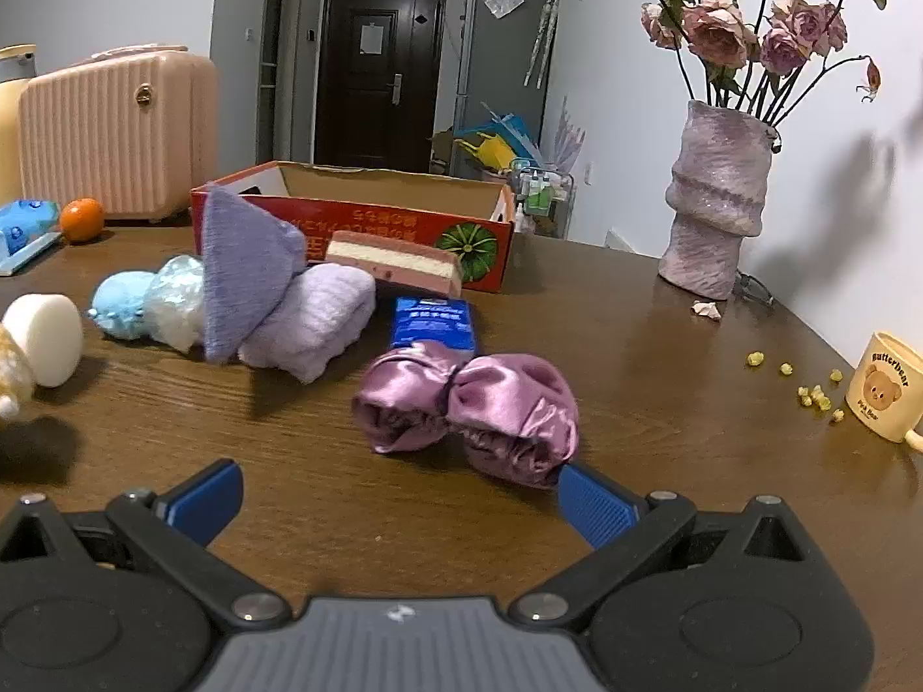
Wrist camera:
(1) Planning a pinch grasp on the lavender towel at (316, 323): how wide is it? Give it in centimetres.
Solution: 5.3 centimetres
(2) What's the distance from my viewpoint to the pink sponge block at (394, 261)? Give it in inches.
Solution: 13.8 inches
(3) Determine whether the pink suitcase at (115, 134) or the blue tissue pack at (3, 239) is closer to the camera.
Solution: the blue tissue pack
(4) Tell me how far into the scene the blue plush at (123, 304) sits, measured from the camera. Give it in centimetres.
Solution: 30.5 centimetres
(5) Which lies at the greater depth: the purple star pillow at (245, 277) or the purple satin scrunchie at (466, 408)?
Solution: the purple star pillow
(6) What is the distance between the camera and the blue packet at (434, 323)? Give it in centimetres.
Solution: 32.2 centimetres
